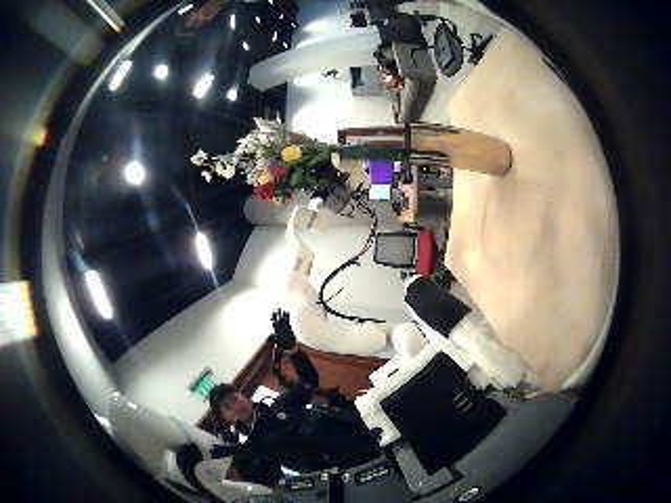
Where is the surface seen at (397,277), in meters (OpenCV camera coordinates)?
(1.023, 0.455, 2.292)

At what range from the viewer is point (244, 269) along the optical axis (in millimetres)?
3103

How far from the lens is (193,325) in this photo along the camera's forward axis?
175.0 cm

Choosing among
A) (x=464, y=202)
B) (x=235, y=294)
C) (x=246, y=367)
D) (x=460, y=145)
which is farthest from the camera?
(x=235, y=294)

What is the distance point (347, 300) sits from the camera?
2.19m

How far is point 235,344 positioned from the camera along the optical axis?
5.175 feet

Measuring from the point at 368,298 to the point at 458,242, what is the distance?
1795 millimetres

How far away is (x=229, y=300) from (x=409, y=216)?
2992 millimetres

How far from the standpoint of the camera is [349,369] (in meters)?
1.25

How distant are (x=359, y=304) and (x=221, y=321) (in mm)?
2032

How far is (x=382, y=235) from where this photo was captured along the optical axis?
203.9 centimetres

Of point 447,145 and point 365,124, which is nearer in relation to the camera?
point 447,145

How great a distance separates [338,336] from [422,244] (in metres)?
1.56

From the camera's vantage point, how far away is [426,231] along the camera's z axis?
5.102ft

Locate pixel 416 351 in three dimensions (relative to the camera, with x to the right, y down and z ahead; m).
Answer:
(0.231, 0.276, 0.347)

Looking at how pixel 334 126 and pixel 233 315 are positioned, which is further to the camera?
pixel 334 126

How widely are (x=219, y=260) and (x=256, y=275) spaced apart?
1020 mm

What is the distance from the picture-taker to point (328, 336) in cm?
43.8

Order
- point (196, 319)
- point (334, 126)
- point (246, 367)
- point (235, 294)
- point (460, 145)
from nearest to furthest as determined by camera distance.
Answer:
point (460, 145), point (246, 367), point (196, 319), point (235, 294), point (334, 126)

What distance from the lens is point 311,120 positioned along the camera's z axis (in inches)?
145.77

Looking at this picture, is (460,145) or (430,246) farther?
(430,246)

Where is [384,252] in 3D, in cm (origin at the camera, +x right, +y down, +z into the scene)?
(71.5, 6.4, 201.6)

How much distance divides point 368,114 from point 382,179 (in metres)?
2.71
